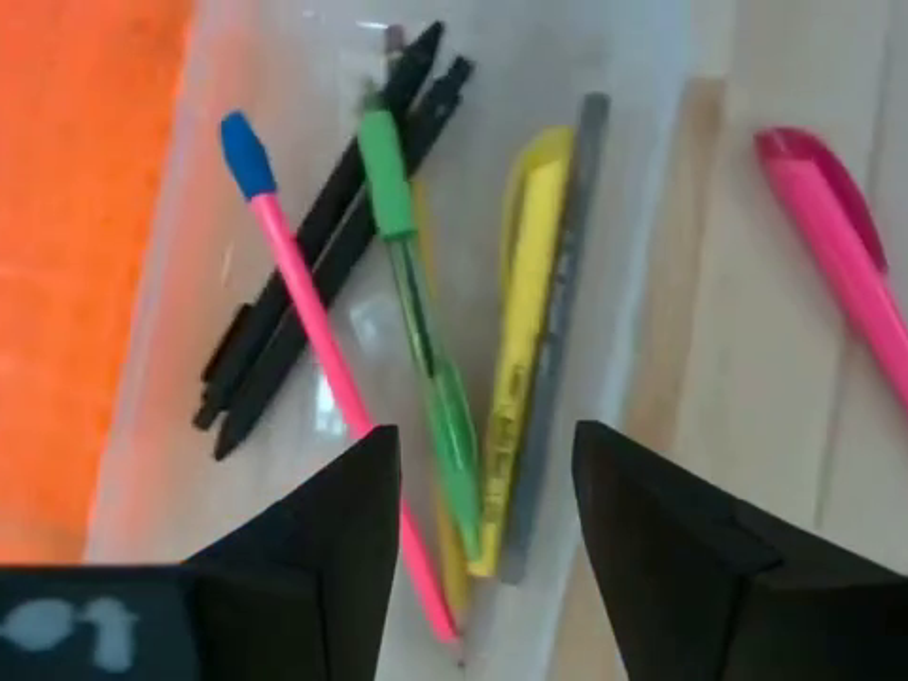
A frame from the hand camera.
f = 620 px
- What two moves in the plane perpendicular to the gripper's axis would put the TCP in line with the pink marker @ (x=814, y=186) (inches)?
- 3.8 in right, then 1.6 in up
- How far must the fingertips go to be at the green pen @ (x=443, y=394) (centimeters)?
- 7.2 cm
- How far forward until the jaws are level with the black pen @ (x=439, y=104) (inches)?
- 3.7 in
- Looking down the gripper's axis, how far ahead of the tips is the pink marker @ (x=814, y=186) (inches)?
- 3.3 in
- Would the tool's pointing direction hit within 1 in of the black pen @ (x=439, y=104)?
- no
